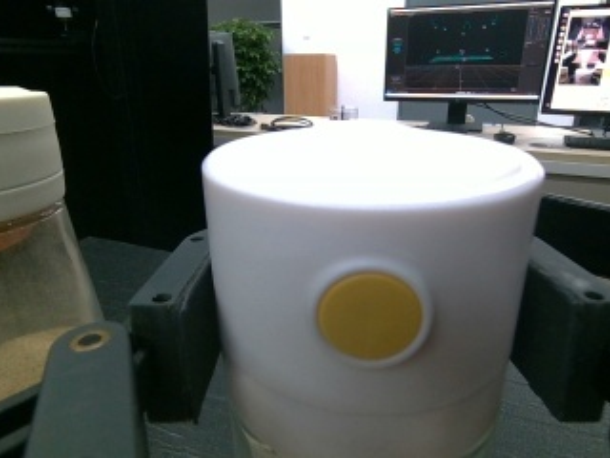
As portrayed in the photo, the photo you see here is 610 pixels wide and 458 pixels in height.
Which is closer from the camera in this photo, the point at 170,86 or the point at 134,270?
the point at 134,270

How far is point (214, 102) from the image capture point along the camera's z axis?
2.081m

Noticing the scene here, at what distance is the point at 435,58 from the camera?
63.50 inches

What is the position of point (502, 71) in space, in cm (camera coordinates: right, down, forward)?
(74.8, -59.6, 153.6)

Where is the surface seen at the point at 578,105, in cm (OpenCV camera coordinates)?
(97.0, -43.6, 142.4)

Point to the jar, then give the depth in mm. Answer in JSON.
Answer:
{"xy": [372, 296], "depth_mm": 57}

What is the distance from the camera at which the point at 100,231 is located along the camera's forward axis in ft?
4.965

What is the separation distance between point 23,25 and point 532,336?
5.106 feet

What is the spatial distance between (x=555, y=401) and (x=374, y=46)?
13.685 feet

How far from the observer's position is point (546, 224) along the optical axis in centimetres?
84.0

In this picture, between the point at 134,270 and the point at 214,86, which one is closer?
the point at 134,270

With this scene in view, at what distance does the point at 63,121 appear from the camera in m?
1.335

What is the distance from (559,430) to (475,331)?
0.167 metres

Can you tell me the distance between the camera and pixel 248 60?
4.156m

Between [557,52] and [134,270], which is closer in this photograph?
[134,270]

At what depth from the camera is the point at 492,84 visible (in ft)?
5.131

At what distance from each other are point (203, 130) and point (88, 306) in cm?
131.8

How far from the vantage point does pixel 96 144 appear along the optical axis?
1459 millimetres
